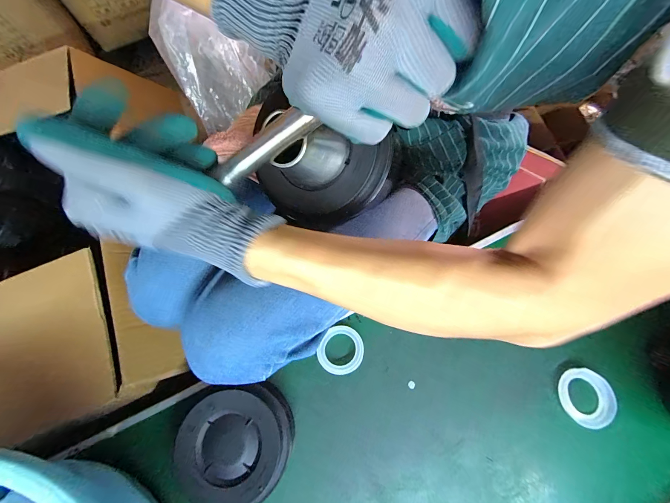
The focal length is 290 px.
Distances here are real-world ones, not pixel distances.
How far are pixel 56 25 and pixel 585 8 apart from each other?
1788 mm

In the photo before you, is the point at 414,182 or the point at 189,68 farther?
the point at 189,68

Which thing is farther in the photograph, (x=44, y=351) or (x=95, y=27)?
(x=95, y=27)

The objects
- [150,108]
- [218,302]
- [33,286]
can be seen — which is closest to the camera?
[218,302]

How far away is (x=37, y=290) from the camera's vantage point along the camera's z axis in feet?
1.260

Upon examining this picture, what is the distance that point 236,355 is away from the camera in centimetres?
24.2

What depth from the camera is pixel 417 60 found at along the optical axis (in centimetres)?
13.7

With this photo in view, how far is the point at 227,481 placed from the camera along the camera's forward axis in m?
0.296

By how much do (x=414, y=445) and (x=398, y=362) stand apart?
9.0 centimetres

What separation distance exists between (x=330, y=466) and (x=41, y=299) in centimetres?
43.1

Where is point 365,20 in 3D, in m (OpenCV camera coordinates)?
(0.012, -0.092, 0.116)

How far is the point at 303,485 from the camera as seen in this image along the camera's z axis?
324 mm

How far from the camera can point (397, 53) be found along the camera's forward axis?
0.131 metres

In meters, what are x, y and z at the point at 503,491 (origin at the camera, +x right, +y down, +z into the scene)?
(0.183, 0.261, 0.315)

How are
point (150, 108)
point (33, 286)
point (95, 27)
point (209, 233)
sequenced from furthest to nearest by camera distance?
1. point (95, 27)
2. point (150, 108)
3. point (33, 286)
4. point (209, 233)

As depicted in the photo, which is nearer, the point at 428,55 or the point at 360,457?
the point at 428,55

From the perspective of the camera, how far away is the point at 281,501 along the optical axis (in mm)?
319

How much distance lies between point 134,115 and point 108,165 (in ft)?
2.241

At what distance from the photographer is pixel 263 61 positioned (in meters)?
0.502

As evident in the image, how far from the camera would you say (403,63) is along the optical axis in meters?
0.136

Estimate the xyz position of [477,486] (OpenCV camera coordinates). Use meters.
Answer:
(0.156, 0.257, 0.318)

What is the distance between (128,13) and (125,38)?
113mm

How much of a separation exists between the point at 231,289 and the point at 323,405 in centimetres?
19.6
